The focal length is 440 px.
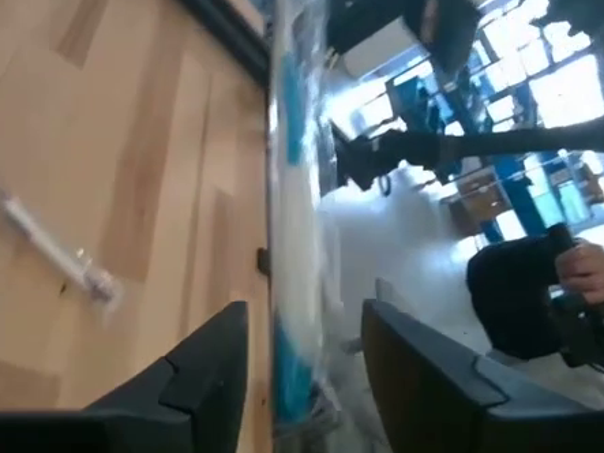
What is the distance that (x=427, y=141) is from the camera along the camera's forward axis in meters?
0.721

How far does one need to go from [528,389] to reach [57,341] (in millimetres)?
244

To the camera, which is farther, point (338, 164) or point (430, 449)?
point (338, 164)

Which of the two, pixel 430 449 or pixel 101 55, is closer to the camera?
pixel 430 449

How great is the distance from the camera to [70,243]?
0.266 metres

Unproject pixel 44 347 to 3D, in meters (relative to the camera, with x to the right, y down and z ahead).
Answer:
(-0.140, 0.066, 0.228)

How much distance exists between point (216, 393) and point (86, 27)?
1.265 feet

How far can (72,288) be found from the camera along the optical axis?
0.840 feet

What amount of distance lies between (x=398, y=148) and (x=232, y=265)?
1.447 ft

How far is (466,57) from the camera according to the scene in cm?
26.0

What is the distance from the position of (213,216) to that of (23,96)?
17.9cm

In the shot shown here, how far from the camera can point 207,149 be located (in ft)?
1.440

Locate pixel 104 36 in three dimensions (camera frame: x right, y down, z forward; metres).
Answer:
(-0.171, -0.165, 0.371)

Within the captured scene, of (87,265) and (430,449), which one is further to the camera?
(87,265)

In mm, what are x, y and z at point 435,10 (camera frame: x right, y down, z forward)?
(74, -121, 254)

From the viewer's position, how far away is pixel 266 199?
0.500 metres

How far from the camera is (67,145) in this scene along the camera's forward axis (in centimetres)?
29.3

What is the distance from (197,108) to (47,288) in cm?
26.4

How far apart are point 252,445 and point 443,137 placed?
54.9 cm

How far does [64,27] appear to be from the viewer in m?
0.335

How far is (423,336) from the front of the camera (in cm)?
8.4

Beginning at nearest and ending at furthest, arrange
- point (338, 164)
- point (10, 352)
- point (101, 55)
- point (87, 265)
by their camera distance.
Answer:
point (10, 352)
point (87, 265)
point (101, 55)
point (338, 164)

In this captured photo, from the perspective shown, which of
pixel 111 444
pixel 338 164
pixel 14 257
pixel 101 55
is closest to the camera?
pixel 111 444
